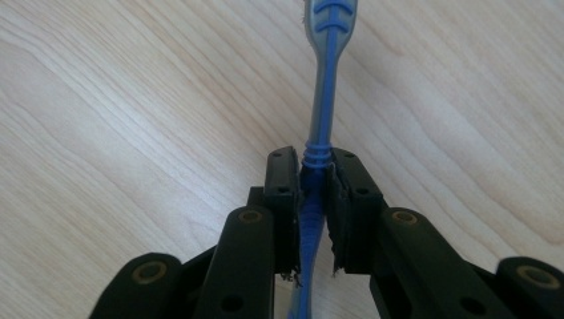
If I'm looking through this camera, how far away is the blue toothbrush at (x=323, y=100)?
The blue toothbrush at (x=323, y=100) has a depth from the camera of 3.6 inches.
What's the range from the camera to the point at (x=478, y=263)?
The depth of the point at (x=478, y=263) is 5.8 inches.
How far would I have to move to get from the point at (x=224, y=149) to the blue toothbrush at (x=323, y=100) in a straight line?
Measured point to point, the point at (x=224, y=149) and the blue toothbrush at (x=323, y=100) are 2.5 inches apart.
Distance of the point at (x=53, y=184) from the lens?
The camera sees the point at (x=53, y=184) at a depth of 5.3 inches.
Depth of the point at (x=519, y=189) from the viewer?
The camera's distance to the point at (x=519, y=189) comes out to 5.7 inches.
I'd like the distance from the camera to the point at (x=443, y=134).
The estimated depth of the point at (x=443, y=134) from the camera is 5.6 inches.
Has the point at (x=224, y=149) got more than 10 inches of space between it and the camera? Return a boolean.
False
